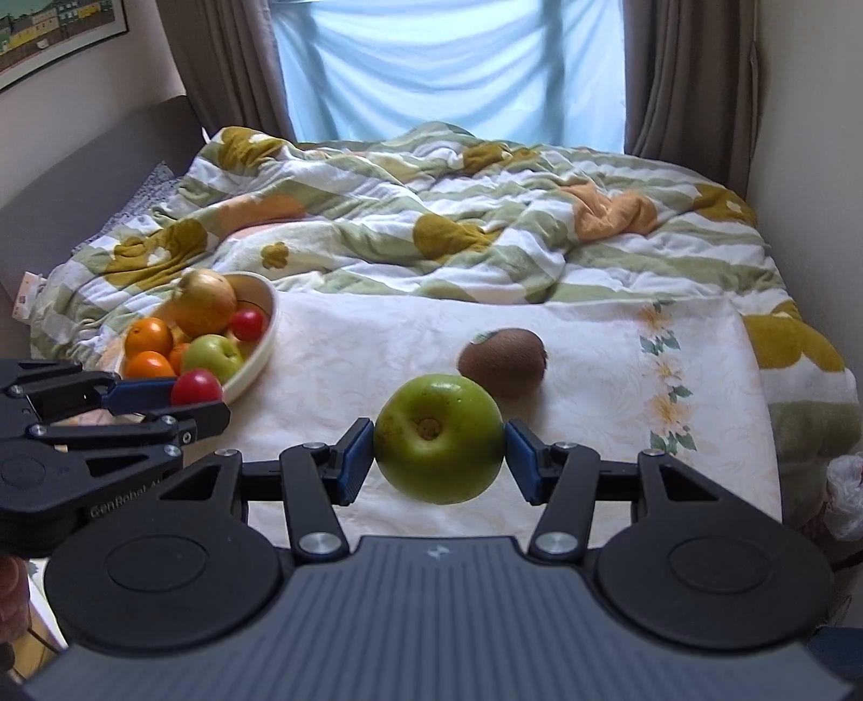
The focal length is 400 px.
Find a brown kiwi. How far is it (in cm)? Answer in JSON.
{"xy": [507, 361], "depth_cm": 26.8}
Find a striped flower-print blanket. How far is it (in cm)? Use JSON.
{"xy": [657, 232], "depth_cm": 73.1}
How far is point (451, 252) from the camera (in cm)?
71.8
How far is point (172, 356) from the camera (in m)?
0.307
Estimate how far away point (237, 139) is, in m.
1.013
